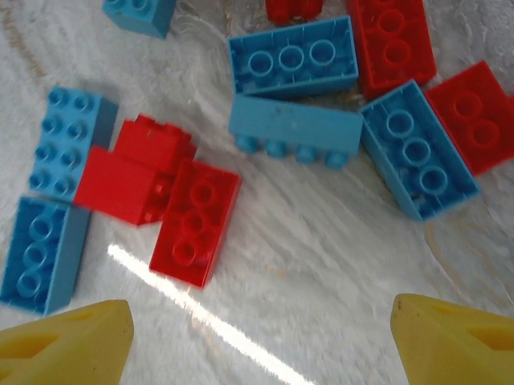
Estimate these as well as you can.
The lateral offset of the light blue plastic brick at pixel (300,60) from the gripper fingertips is 2 centimeters right.
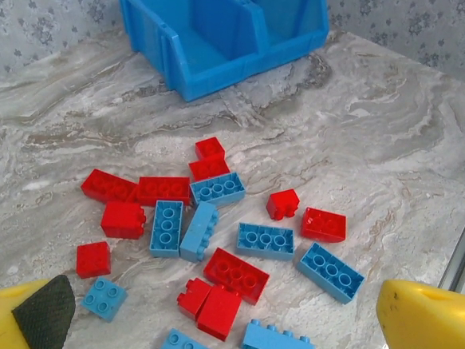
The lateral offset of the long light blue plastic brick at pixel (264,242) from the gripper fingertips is 5 centimeters right.
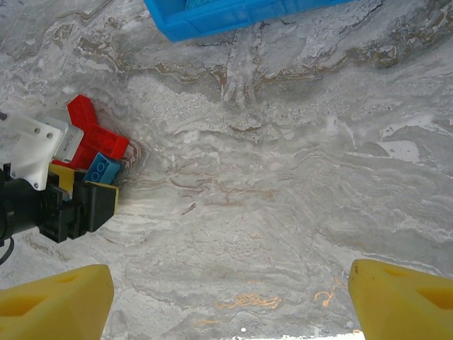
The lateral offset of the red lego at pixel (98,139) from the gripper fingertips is 19 centimeters left.
